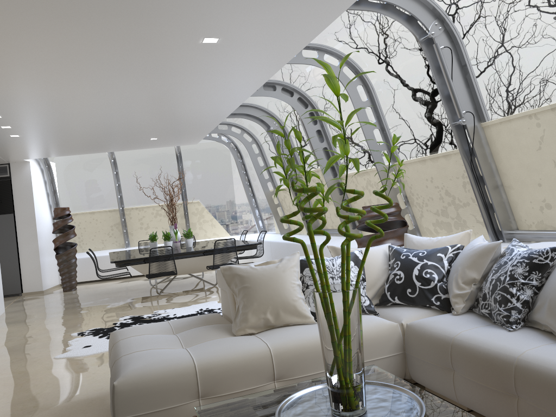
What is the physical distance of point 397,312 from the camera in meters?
3.41

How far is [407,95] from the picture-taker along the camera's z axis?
5589 millimetres

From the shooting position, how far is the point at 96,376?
4240 millimetres

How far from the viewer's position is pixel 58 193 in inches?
459

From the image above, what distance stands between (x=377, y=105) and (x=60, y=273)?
775cm

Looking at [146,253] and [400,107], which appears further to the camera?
[146,253]

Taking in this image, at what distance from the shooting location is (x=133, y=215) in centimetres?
1196

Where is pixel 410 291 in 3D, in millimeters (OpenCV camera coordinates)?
(956, 599, 3482)

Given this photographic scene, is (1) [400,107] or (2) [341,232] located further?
(1) [400,107]

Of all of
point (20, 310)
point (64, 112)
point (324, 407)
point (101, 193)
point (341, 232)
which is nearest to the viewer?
point (341, 232)

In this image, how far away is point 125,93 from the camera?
19.4 ft

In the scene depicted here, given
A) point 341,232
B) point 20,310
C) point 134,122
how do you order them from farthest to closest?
1. point 20,310
2. point 134,122
3. point 341,232

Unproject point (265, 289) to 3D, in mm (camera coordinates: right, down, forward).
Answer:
(-85, 563, 3337)

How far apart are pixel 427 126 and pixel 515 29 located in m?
1.56

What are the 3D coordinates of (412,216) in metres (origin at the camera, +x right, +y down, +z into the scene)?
(1.77, 0.10, 6.33)

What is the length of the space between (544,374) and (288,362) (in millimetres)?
1376

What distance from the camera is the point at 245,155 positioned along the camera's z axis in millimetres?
11670

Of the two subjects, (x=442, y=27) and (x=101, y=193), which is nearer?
(x=442, y=27)

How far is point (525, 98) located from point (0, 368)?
5.58 metres

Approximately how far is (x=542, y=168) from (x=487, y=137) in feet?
2.02

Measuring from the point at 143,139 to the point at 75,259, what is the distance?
3.24 metres

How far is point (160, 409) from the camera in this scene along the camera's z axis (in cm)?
265

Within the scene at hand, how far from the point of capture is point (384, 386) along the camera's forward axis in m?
2.24
